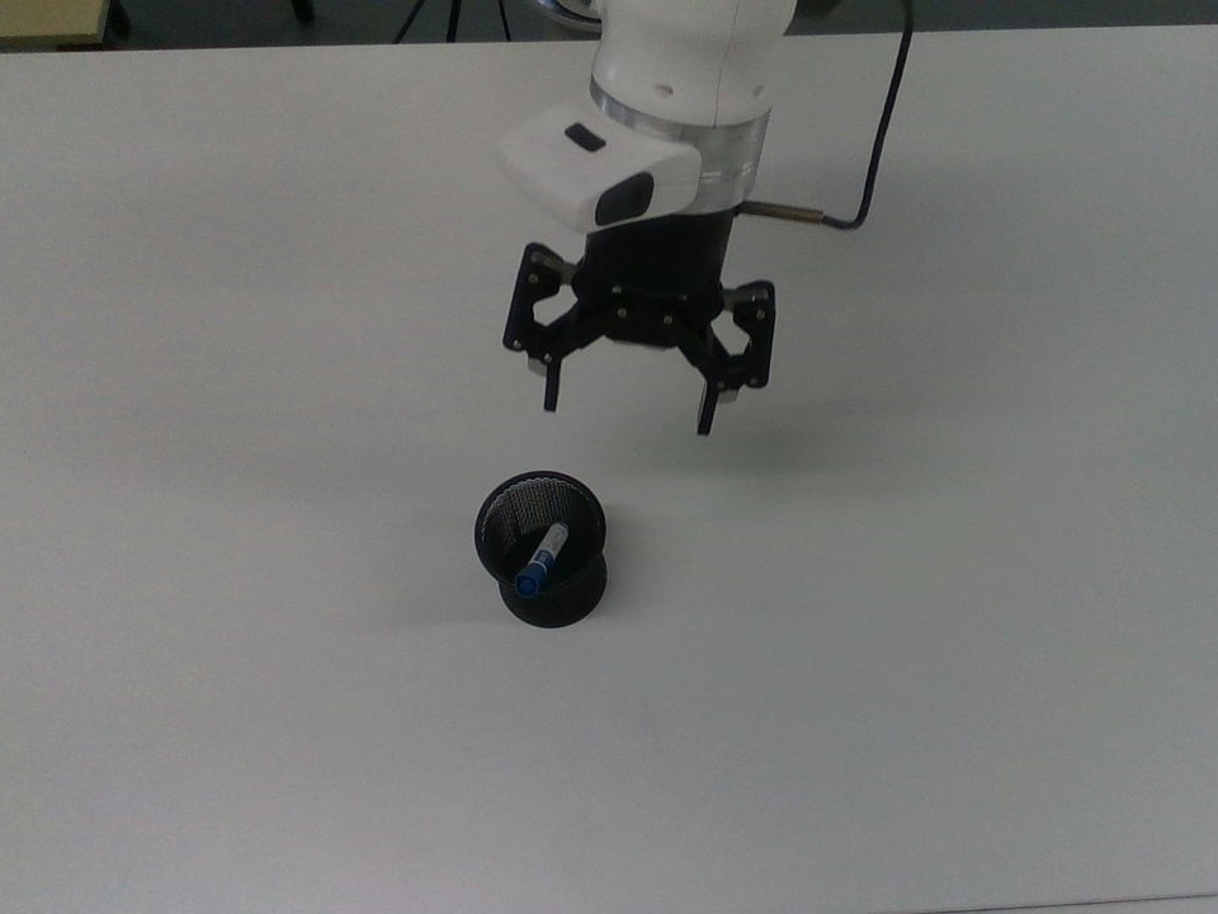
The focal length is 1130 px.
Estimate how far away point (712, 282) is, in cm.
59.3
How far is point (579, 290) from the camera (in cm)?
61.0
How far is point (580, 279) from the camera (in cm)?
60.6
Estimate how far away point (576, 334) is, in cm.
62.1
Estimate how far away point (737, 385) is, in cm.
65.3
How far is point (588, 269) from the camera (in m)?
0.603
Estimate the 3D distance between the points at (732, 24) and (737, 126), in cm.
4.9
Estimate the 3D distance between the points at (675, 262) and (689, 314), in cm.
5.4
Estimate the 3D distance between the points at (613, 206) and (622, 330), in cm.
12.3
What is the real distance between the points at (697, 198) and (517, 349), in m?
0.154
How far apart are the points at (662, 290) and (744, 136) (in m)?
0.091
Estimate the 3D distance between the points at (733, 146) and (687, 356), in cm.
13.7
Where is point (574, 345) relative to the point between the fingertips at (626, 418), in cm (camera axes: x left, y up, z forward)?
2.5, 3.8, -5.5
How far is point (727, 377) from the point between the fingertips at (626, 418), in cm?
7.2
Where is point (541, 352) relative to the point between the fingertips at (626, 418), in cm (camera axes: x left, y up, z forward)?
4.5, 3.6, -4.5
